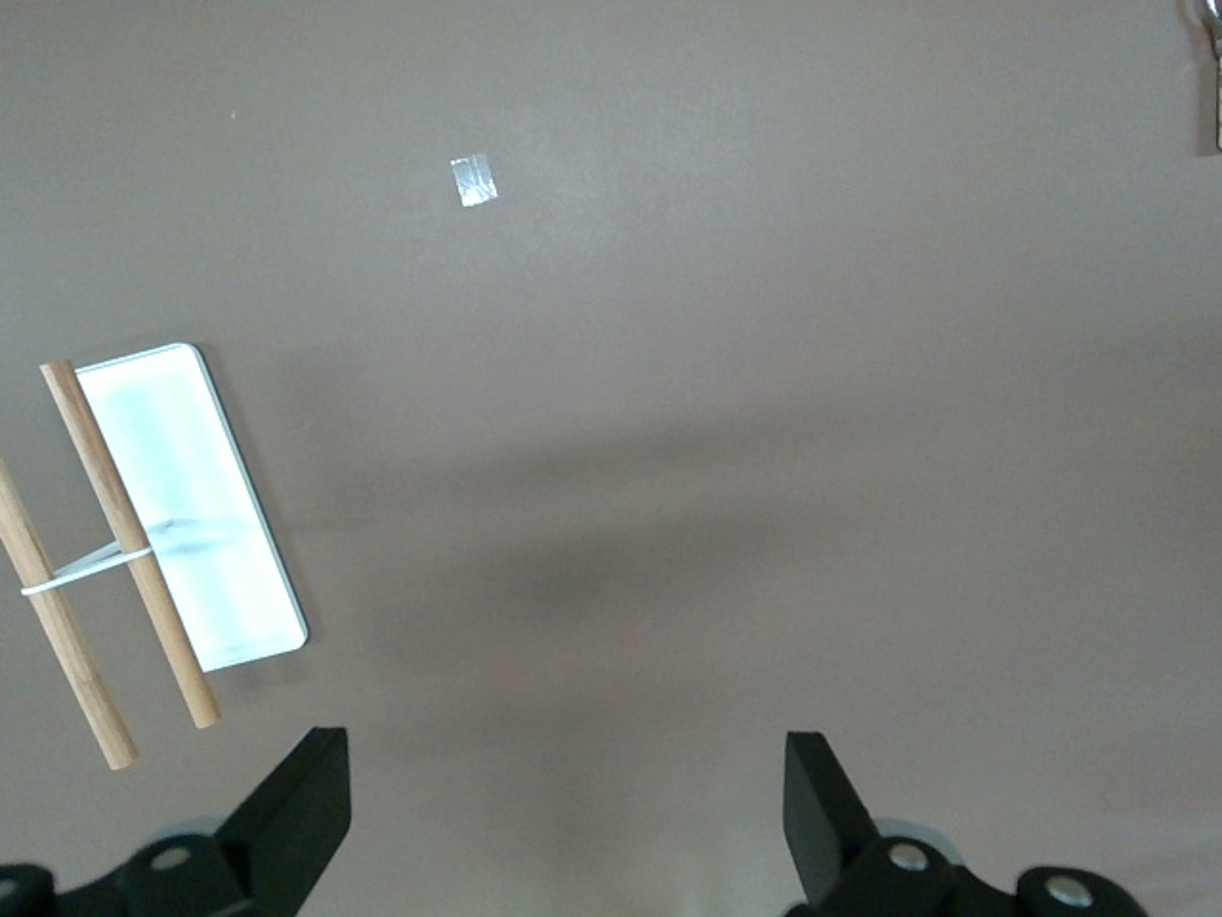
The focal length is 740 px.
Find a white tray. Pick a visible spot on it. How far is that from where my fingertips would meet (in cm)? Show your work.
Where the fingertips would meet: pixel (570, 746), depth ≈ 16.4 cm
White tray: pixel (155, 402), depth ≈ 52.4 cm
Forward = object depth − fingertip depth = 52.4 − 16.4 = 36.0 cm
Right of the fingertips ≈ -31.9 cm
Down from the fingertips ≈ -10.8 cm
Total distance = √(forward² + right² + down²) = √(36.0² + (-31.9)² + (-10.8)²) = 49.3 cm
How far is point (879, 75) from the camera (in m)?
0.493
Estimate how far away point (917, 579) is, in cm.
57.9
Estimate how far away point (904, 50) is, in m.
0.490
